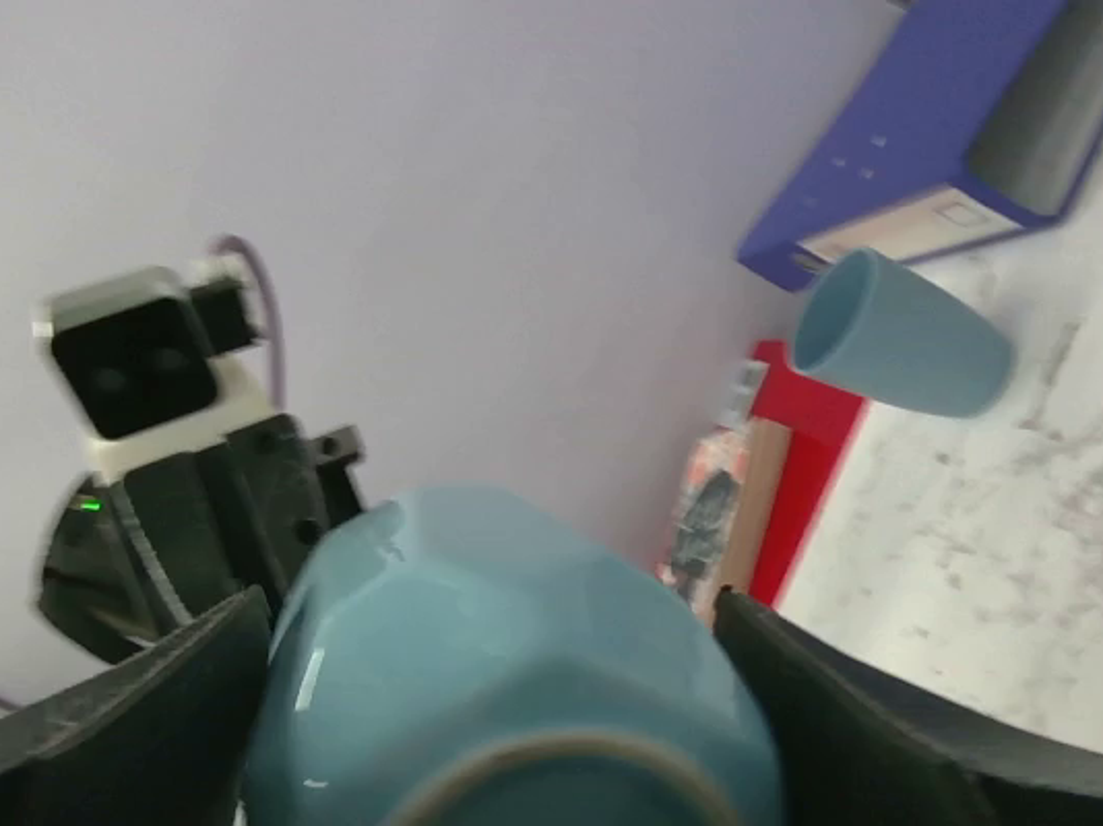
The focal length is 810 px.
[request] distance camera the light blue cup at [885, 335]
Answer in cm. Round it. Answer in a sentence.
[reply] The light blue cup at [885, 335] is at a depth of 43 cm.
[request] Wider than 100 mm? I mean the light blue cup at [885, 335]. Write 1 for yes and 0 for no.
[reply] 0
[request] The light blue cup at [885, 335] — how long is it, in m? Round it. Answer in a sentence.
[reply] The longest visible dimension of the light blue cup at [885, 335] is 0.12 m.
